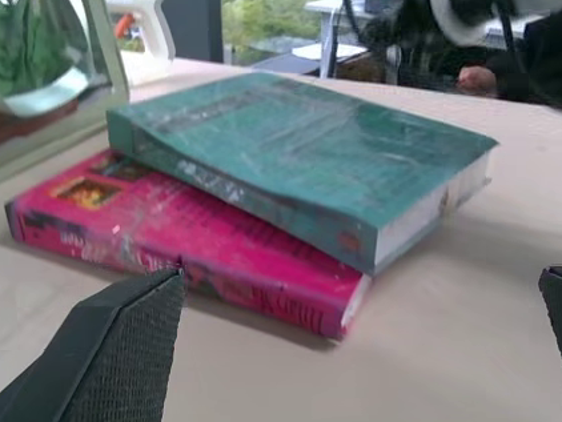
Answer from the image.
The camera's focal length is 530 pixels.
Between point (498,211) and point (104,281), the one lying at greater depth is point (498,211).
Ranking point (45,97) and point (87,217) by depth, the farther comes out as point (45,97).
As far as I can tell, point (109,360) is 3 inches from the camera.
The real-world distance between point (332,272) and point (109,360) is approximately 9 inches.
The distance separating point (256,282) and point (45,97) is roughly 11 inches.
The real-world distance between point (87,217) and point (104,281) is approximately 2 inches.
Relative to the camera, point (332,272) sits at a depth of 11 inches.
Point (256,282) sits 11 inches from the camera.
